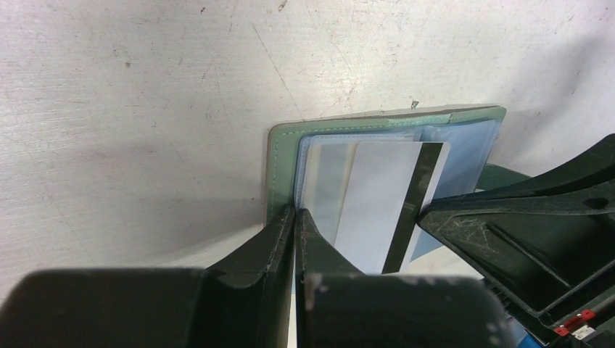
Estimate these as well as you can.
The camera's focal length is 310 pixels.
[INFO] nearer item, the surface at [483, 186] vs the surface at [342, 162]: The surface at [342, 162].
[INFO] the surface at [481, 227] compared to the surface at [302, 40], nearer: The surface at [302, 40].
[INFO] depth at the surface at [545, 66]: 0.198m.
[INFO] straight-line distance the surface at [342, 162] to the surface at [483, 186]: 0.139m.
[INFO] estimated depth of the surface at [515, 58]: 0.179m.
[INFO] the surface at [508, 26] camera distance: 0.163m.
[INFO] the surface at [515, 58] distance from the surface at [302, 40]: 0.139m.
